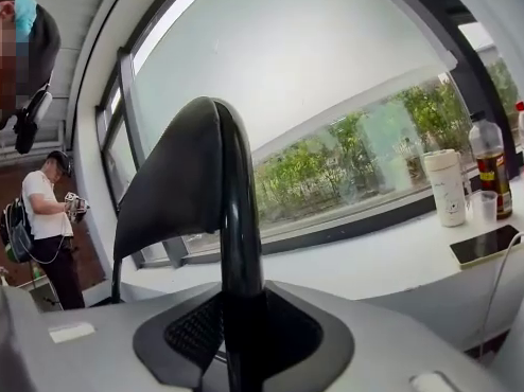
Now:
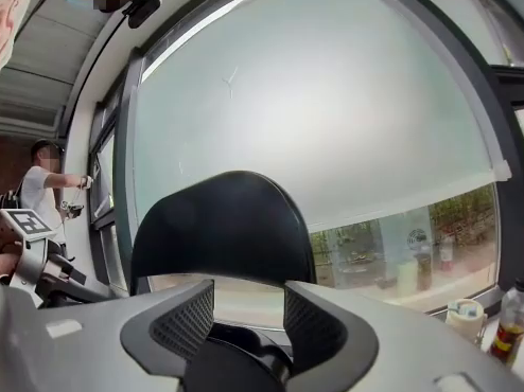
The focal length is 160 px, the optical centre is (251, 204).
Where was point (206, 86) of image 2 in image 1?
[196, 61]
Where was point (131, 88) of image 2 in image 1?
[128, 82]
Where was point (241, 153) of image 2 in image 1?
[236, 101]
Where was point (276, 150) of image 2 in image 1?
[261, 91]
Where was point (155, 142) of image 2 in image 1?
[163, 118]
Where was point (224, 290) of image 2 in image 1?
hidden
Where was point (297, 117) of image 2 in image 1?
[271, 63]
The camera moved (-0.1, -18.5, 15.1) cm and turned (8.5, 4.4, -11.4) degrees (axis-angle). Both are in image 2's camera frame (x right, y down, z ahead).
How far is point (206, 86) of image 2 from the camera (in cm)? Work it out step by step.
Same point in image 1: (196, 61)
Lens distortion: too large to triangulate
Depth ≈ 59.2 cm
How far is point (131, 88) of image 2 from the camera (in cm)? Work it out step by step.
Same point in image 1: (128, 82)
Lens distortion: too large to triangulate
Depth ≈ 87.2 cm
